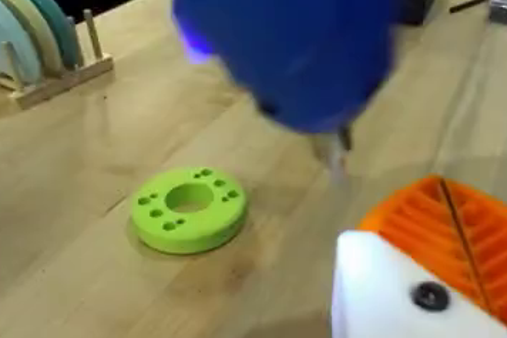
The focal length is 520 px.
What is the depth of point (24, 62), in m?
0.528
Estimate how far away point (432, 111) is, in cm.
57.3
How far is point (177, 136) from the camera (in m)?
0.515
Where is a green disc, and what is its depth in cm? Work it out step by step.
Position in the image: (188, 204)
Edges: (133, 210), (245, 210)
Apparent size = 245 − 133 = 112 px
True size ≈ 8.5 cm
Distance = focal length × true size / apparent size = 520 × 8.5 / 112 = 39.5 cm
